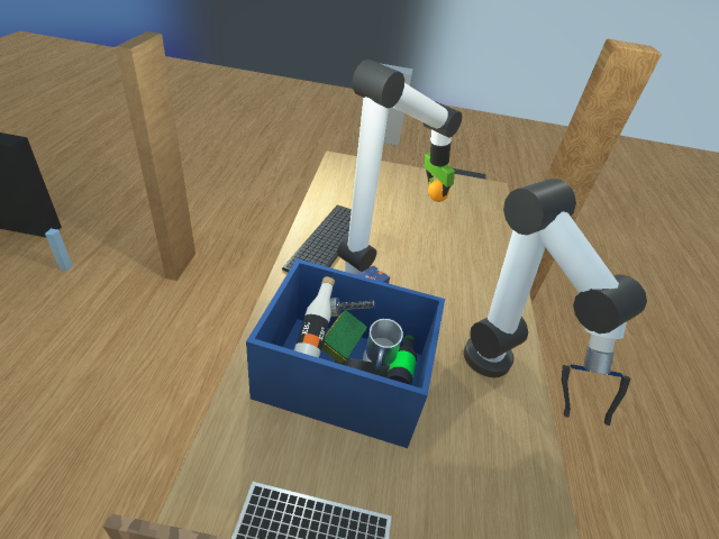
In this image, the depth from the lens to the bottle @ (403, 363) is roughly 1.07 meters.
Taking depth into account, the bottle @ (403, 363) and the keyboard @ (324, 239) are 0.67 meters apart.
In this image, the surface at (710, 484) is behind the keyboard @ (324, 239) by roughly 0.43 meters.
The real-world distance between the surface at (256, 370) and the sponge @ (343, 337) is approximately 0.22 meters.
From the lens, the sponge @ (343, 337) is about 1.11 meters away.
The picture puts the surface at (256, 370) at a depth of 1.03 meters.
